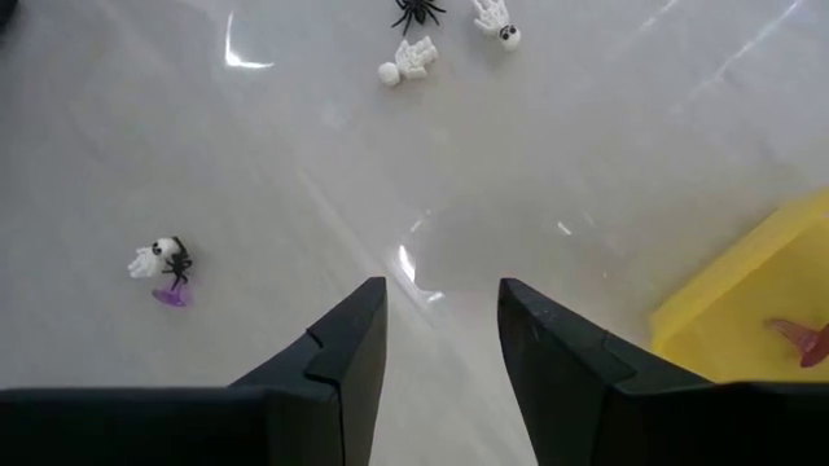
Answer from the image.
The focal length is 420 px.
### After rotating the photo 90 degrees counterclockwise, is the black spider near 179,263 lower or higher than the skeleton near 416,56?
Lower.

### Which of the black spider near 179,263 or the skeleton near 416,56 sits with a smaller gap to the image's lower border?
The black spider.

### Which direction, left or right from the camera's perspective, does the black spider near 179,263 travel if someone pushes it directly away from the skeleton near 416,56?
Left.

